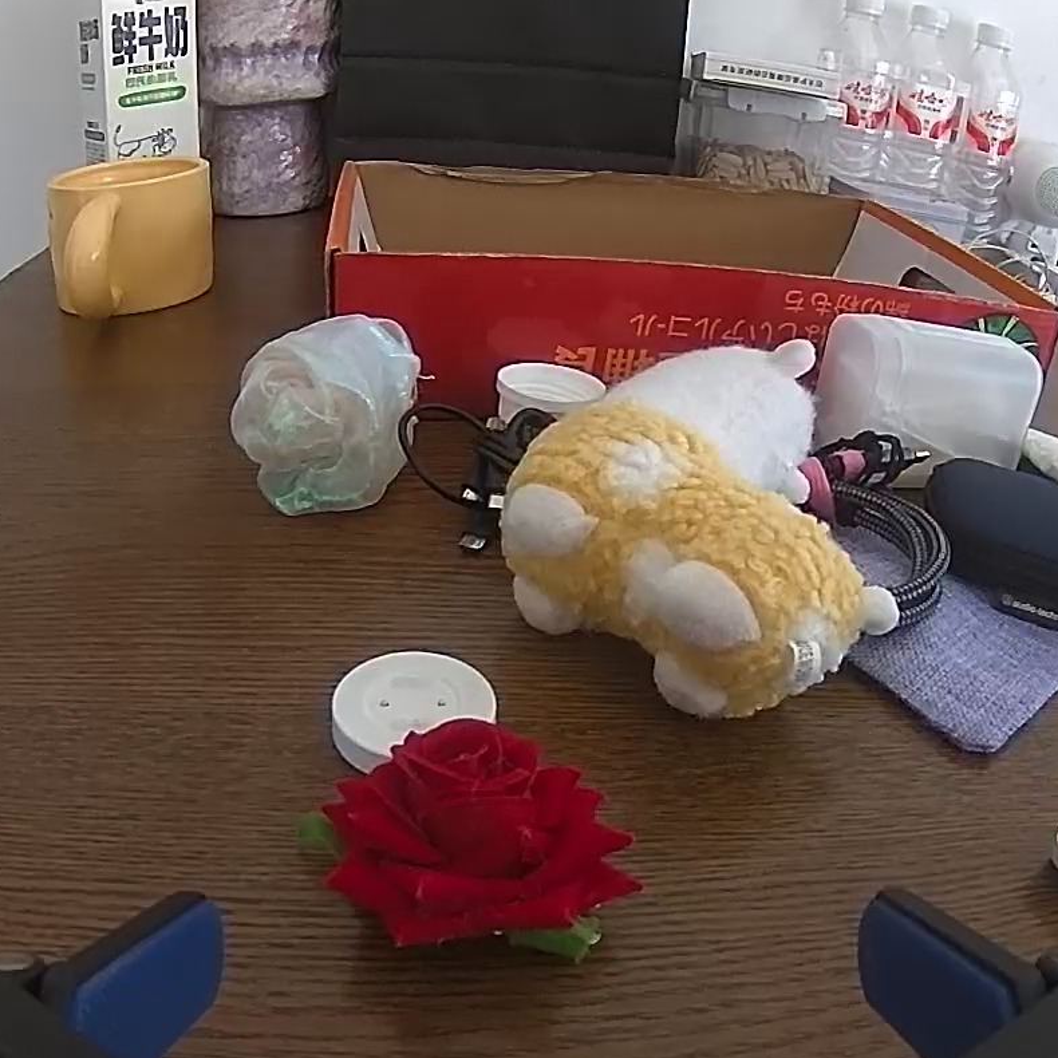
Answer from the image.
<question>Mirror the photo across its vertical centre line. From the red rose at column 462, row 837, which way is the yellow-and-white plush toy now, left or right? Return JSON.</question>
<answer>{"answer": "left"}</answer>
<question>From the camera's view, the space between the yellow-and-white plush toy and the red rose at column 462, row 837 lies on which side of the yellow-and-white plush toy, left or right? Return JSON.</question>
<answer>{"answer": "left"}</answer>
